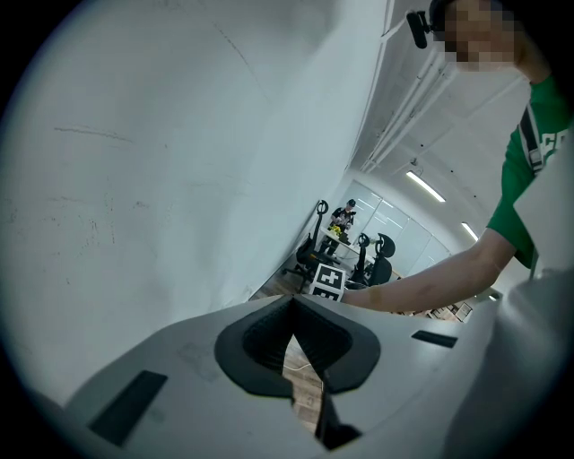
> Point (x=273, y=108) — depth? A rough figure will do.
Somewhere near 9 inches.
> Give me the range from the camera to point (x=336, y=168). A rough figure will do.
The depth is 58 inches.
> quick check: point (x=286, y=237) or point (x=280, y=166) closer to cam?
The nearer one is point (x=280, y=166).
> Along the viewing direction, how far away is point (x=293, y=288)? A rough figure will do.
Roughly 64 inches.
> What's the 3D distance point (x=336, y=168) to point (x=293, y=288)? A rough figure will do.
It comes to 61 inches.
